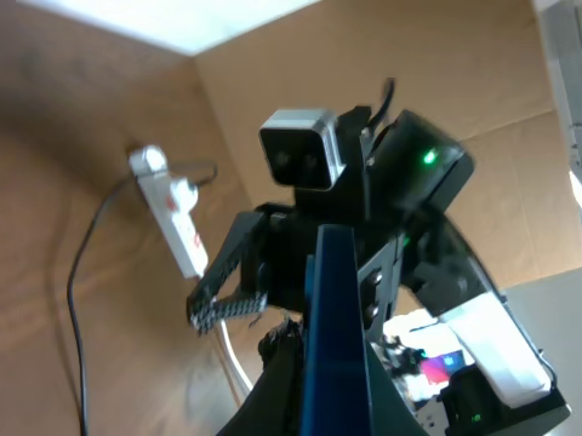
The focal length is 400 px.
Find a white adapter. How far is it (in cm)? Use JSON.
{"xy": [171, 194], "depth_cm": 57.1}
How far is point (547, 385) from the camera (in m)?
0.416
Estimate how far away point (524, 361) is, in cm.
39.7
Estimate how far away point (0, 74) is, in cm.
41.3
